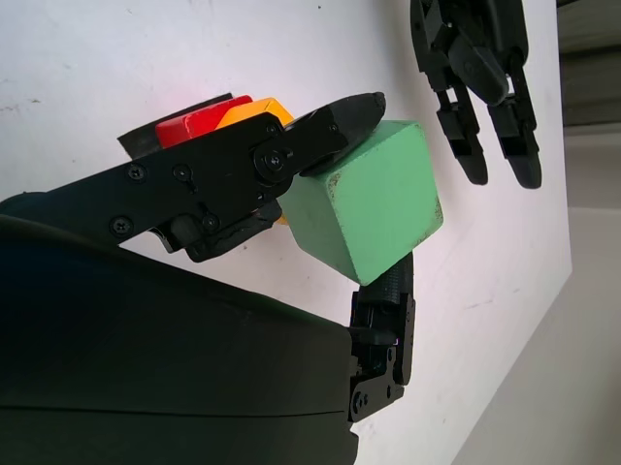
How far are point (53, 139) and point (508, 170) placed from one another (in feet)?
1.912

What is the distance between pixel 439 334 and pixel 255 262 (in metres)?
0.318

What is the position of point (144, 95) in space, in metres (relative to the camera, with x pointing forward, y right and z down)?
(0.238, -0.110, -0.087)

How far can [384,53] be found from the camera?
374 mm

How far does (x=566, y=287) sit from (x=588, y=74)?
1825 mm

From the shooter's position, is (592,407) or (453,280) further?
(592,407)

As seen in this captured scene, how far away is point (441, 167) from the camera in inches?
18.35

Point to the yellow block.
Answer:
[254,111]

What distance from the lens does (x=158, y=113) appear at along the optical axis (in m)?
0.245

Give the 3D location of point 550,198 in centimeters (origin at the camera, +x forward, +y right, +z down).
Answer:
(71.7, 43.9, -6.7)

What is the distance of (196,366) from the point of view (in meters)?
0.061

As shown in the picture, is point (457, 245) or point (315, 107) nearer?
point (315, 107)

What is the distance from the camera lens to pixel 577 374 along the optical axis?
697 mm

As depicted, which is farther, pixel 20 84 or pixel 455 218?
pixel 455 218

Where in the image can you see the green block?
(366, 201)

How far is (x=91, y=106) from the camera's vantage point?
22.1 centimetres

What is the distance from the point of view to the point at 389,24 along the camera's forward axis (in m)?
0.373

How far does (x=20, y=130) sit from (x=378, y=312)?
0.209 meters

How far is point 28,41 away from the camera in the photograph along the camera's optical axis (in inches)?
7.85
